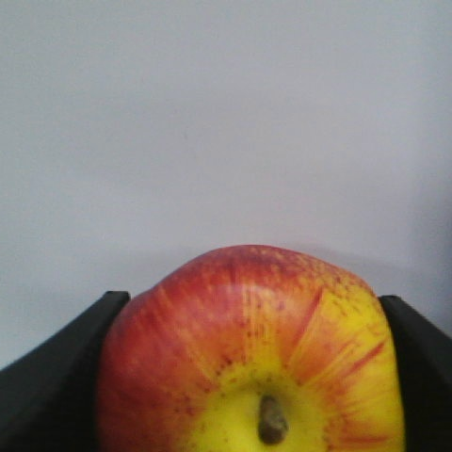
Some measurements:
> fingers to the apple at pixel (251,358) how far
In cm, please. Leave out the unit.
3.1
